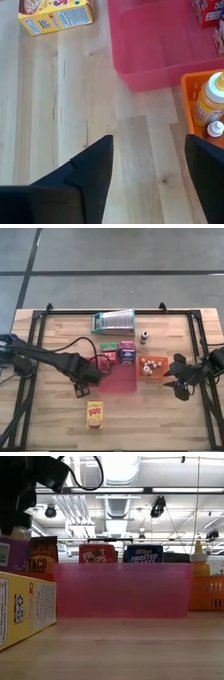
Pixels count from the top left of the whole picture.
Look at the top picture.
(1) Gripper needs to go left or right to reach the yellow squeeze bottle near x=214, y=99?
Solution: Right, as far as I can tell.
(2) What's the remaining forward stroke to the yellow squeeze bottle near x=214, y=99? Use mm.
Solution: It's 92mm.
